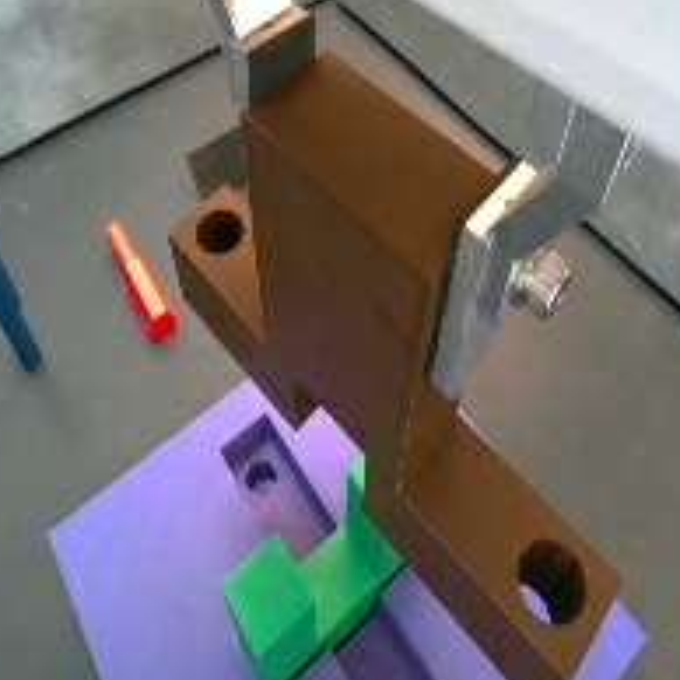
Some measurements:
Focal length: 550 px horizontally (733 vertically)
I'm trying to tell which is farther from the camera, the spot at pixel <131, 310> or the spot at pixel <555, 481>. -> The spot at pixel <131, 310>.
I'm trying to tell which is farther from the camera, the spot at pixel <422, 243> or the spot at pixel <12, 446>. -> The spot at pixel <12, 446>.
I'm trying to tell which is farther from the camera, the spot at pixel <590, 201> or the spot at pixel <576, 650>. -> The spot at pixel <576, 650>.
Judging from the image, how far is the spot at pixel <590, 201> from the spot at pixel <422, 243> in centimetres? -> 3.9 centimeters.
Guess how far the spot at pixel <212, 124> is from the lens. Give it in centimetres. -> 56.9 centimeters.
